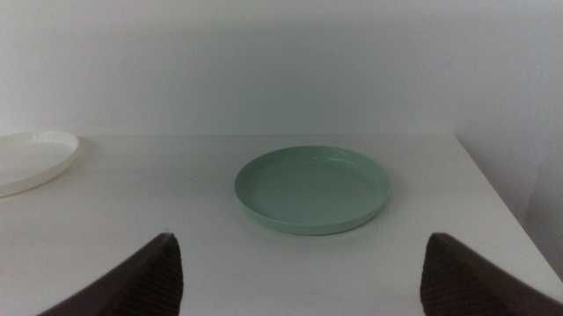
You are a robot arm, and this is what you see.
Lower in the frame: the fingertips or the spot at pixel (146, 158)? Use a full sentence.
In the frame, the fingertips appear lower than the spot at pixel (146, 158).
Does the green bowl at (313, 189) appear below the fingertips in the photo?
No.
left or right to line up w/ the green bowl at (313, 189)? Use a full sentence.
With respect to the fingers, the green bowl at (313, 189) is located on the right.
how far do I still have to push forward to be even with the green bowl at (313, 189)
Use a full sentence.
In the pointing direction, the distance still to close between the jaws and the green bowl at (313, 189) is 354 millimeters.
